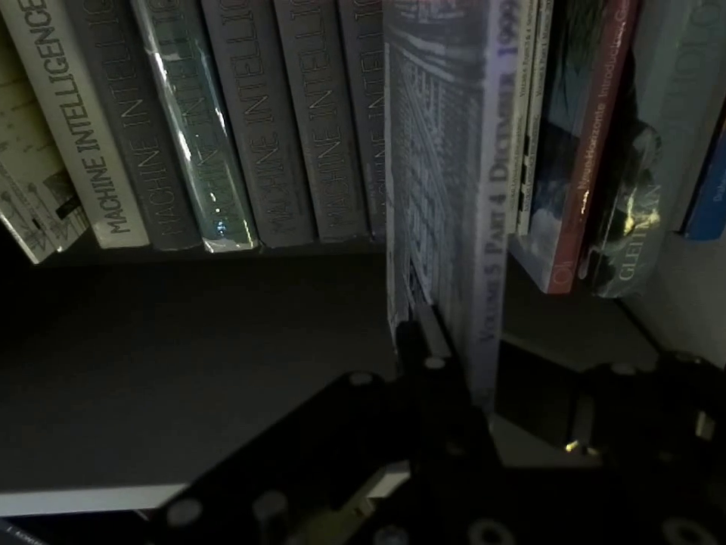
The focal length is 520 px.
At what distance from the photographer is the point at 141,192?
37.6 centimetres

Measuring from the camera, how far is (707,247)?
38.1 centimetres

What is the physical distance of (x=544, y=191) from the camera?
0.371 meters

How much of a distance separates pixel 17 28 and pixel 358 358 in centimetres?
33.3

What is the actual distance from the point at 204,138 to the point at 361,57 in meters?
0.120

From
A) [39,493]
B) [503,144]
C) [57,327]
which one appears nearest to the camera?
[503,144]

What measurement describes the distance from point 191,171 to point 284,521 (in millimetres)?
322

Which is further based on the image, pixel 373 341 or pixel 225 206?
pixel 373 341

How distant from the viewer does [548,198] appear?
365 millimetres

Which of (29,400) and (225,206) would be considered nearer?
(225,206)

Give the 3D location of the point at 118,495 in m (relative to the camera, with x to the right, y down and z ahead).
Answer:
(-0.161, 0.146, 0.337)

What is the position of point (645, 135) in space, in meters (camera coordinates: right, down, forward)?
(0.164, -0.080, 0.305)

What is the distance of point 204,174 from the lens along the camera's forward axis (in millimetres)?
369

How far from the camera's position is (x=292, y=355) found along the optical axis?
44.9cm

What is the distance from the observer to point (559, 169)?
13.72 inches

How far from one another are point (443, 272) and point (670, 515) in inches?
2.97

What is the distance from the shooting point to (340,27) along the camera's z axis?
332mm
